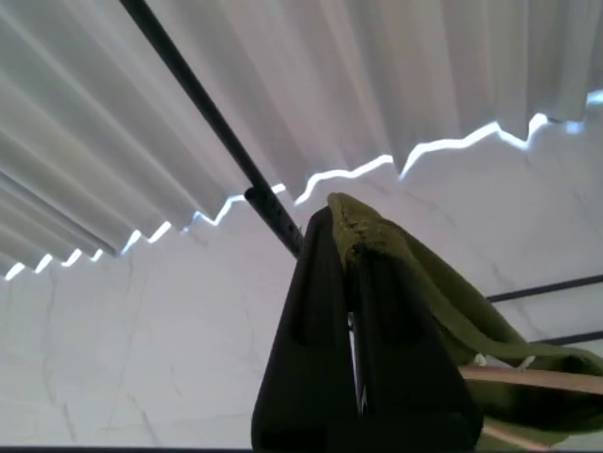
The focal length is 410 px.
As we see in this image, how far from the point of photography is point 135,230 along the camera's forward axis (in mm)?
1840

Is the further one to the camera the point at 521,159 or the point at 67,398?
the point at 67,398

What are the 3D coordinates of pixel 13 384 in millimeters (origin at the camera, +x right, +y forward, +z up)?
(-1200, 1689, -658)

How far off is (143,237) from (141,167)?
422 millimetres

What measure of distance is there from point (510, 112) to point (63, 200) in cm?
167.5

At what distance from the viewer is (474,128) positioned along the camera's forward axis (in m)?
1.410

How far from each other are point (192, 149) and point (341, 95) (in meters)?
0.584

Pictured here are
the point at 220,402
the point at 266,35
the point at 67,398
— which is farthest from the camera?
the point at 67,398

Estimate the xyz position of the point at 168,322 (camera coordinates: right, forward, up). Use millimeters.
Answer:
(-500, 1546, -365)

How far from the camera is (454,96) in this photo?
1.287 metres

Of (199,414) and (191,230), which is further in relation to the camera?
(191,230)

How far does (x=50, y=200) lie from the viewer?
62.90 inches

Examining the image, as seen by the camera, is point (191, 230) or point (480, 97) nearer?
point (480, 97)

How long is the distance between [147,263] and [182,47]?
3.162 ft

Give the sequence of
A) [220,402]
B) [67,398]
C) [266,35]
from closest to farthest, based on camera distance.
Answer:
[266,35]
[220,402]
[67,398]

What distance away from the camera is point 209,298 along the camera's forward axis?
1532 mm

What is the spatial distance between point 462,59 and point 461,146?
34.0cm

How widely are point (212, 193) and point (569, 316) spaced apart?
4.250 ft

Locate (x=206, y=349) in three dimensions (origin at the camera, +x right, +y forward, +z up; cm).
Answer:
(-32.8, 141.9, -42.8)

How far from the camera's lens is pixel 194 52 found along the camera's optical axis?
1132 mm

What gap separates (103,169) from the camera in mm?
1509

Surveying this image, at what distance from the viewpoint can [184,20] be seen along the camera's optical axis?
1.067 meters

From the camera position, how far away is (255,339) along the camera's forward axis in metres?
1.365
